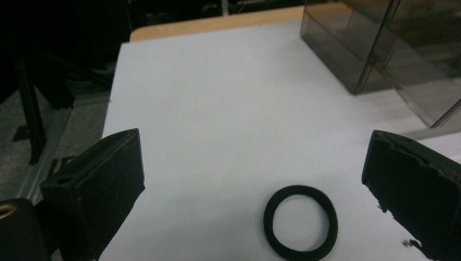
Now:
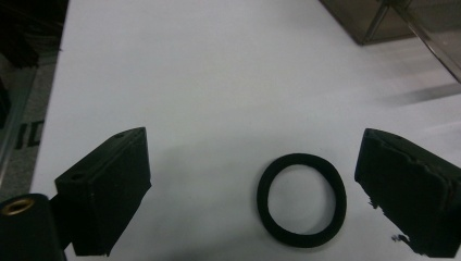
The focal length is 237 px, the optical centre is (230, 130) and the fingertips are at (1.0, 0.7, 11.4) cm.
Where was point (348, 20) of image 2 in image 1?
[342, 73]
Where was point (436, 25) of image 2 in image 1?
[407, 79]
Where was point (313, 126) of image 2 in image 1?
[312, 163]
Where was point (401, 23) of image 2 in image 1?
[383, 78]
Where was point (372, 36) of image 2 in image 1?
[362, 87]
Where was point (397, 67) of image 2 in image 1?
[384, 113]
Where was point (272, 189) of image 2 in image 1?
[276, 215]
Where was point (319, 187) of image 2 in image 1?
[316, 214]
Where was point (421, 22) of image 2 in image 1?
[395, 77]
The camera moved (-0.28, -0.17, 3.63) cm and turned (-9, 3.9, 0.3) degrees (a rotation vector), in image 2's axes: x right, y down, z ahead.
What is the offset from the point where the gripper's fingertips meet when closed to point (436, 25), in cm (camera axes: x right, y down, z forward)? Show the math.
Match in image 1: (407, 79)
Lens distortion: small
With the camera's turn undone = (407, 79) rotated by (9, -3.9, -0.3) degrees = (390, 41)
Shift in x = 390 - 436 = -46 px
Pixels from centre = 390 - 230 = 160 px
Depth = (focal length * move right - pixels from centre * move ahead) / shift = (237 * (-0.28) - 160 * 3.63) / (-46) = (-66.36 - 580.8) / (-46) = -647.16 / (-46) = 14.1 cm
Right of the camera ≈ 12.4 cm
Down from the camera ≈ -6.3 cm
From the fingertips = (right, down, depth) - fingertips = (12.4, -6.3, 14.1) - (1.0, 0.7, 11.4) = (11.4, -7.0, 2.7) cm
Between the fingers? no
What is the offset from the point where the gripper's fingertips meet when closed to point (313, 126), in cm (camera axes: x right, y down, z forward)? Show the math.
Match in image 1: (312, 163)
Lens distortion: small
With the camera's turn undone = (312, 163) rotated by (9, -3.9, -0.3) degrees = (294, 125)
Shift in x = 294 - 313 = -19 px
Pixels from centre = 294 - 230 = 64 px
Depth = (focal length * move right - pixels from centre * move ahead) / shift = (237 * (-0.28) - 64 * 3.63) / (-19) = (-66.36 - 232.32) / (-19) = -298.68 / (-19) = 15.7 cm
Right of the camera = (x - centre x) * depth / focal length = (313 - 230) * 15.7 / 237 = 5.5 cm
Down from the camera = (y - centre y) * depth / focal length = (126 - 130) * 15.7 / 237 = -0.3 cm
From the fingertips = (right, down, depth) - fingertips = (5.5, -0.3, 15.7) - (1.0, 0.7, 11.4) = (4.5, -1.0, 4.3) cm
Between the fingers? no
